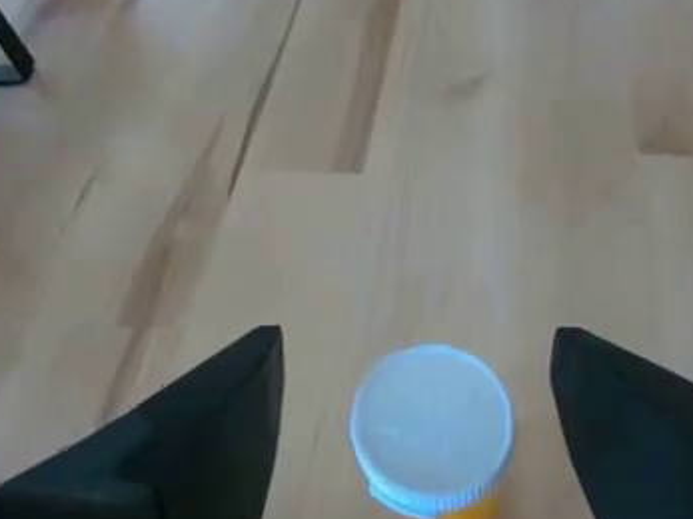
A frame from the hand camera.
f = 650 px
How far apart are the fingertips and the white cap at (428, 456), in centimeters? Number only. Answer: 1.7
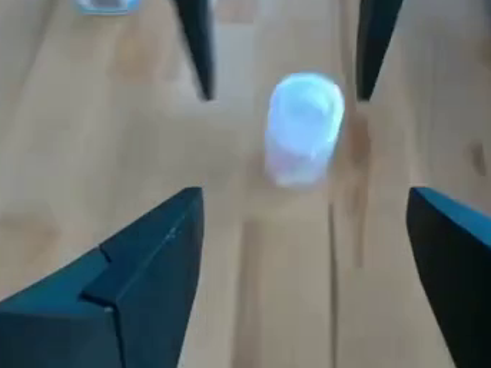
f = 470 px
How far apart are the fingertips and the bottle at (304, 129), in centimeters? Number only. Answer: 8.1
